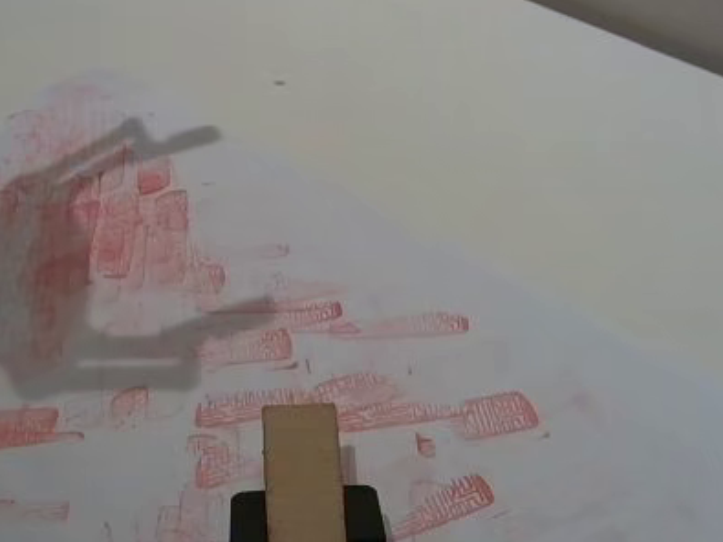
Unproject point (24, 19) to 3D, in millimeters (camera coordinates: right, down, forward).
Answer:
(-140, -105, 295)

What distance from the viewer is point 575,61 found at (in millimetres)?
265

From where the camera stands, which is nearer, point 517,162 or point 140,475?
point 140,475

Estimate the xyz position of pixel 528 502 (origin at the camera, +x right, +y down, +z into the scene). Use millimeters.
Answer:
(41, 58, 180)

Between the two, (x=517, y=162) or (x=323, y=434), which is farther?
(x=517, y=162)

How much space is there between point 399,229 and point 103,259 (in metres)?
0.10

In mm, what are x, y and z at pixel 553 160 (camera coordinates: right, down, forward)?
(61, -35, 240)

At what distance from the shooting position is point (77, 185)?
243mm

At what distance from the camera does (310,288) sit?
215 mm

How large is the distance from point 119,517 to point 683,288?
16.8 centimetres

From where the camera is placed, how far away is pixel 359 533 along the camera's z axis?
15.2 cm

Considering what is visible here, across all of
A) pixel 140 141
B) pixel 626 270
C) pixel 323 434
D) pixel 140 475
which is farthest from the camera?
pixel 140 141

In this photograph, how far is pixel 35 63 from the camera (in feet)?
0.92

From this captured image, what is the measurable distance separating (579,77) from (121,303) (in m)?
0.17

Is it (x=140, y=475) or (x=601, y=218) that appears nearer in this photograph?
(x=140, y=475)

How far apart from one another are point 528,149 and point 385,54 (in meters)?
0.07

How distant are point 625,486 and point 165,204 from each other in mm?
160

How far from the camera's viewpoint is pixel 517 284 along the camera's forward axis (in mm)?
214

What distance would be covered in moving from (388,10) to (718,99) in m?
0.12

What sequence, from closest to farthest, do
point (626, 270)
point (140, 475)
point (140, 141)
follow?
point (140, 475) → point (626, 270) → point (140, 141)

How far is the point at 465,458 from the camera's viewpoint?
7.35 inches

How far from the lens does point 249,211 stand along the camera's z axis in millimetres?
232

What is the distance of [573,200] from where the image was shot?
0.755 feet
